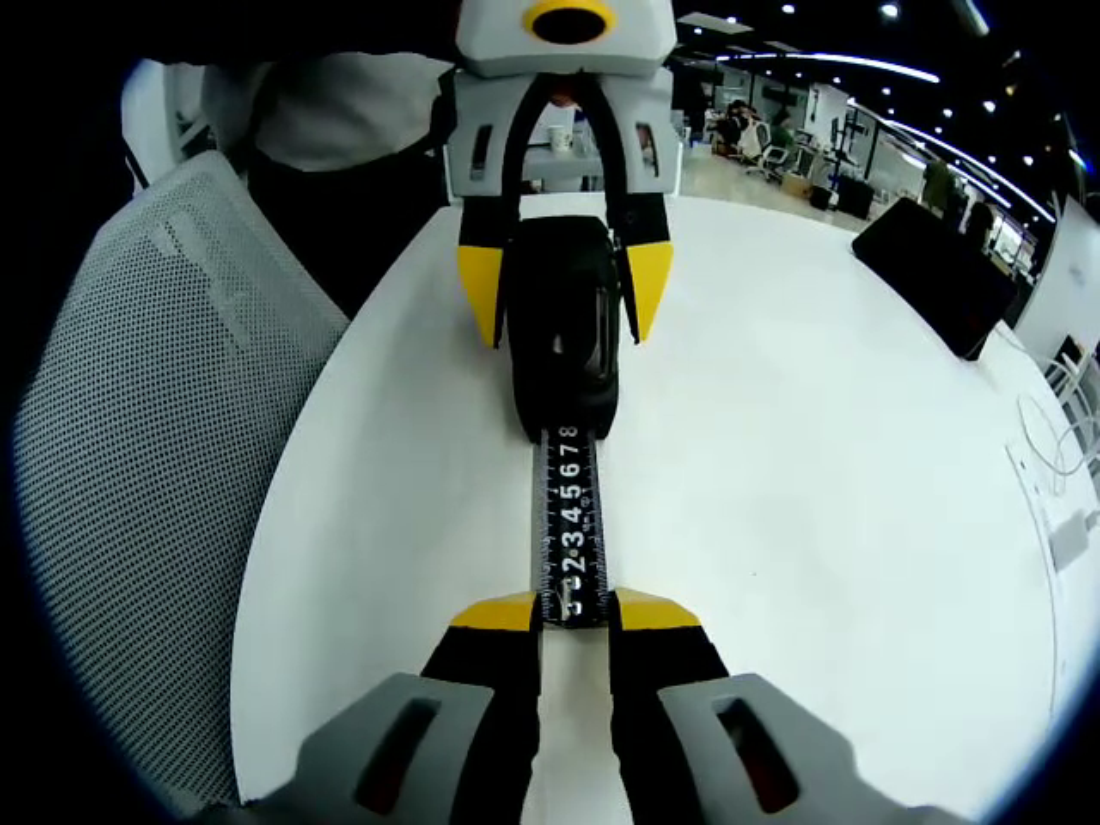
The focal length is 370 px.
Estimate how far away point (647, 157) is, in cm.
11.9
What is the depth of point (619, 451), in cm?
16.4
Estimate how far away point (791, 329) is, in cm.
22.3
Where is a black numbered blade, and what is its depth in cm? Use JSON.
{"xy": [574, 571], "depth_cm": 12.4}
